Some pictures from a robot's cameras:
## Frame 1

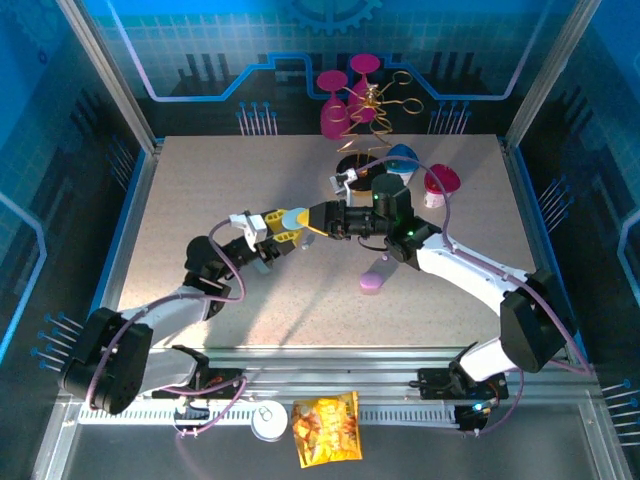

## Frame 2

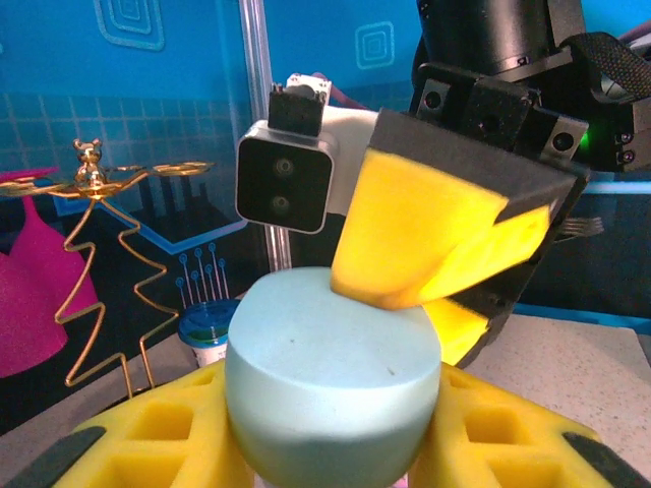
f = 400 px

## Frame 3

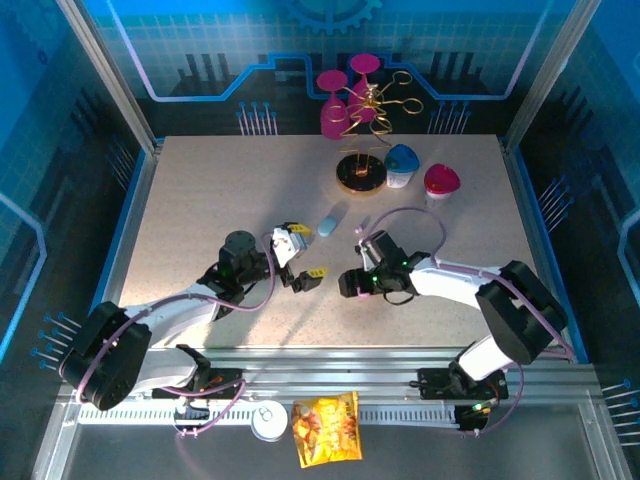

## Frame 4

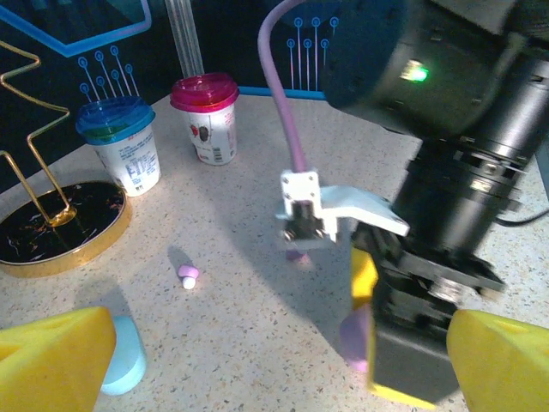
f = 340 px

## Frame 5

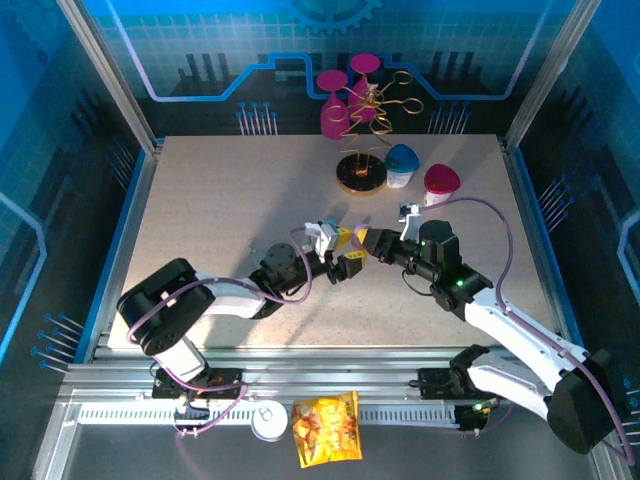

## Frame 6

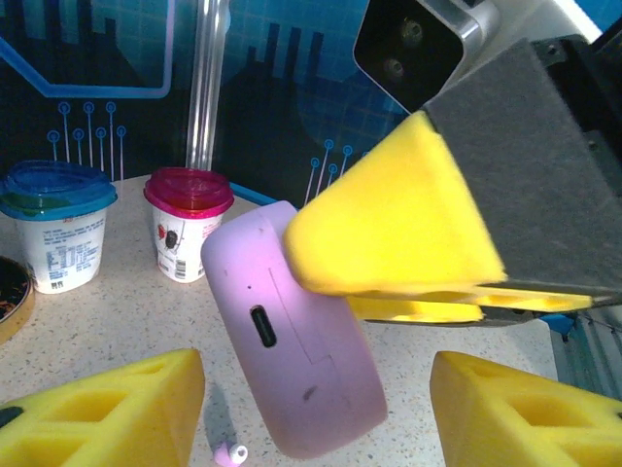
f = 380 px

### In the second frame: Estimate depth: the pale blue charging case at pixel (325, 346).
Somewhere near 0.06 meters.

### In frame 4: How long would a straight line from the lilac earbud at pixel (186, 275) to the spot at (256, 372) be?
Approximately 0.12 meters.

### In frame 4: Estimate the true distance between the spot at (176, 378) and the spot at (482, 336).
Somewhere around 0.24 meters.

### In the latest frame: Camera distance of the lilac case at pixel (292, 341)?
Roughly 0.08 meters.

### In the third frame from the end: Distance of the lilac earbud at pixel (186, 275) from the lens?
About 0.32 meters from the camera.

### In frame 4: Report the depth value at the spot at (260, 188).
I'd say 0.44 meters.

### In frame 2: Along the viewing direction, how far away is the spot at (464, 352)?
Its depth is about 0.13 meters.

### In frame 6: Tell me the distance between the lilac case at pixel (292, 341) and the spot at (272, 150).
Roughly 0.67 meters.

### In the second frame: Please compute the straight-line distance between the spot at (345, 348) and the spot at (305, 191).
Just about 0.11 meters.

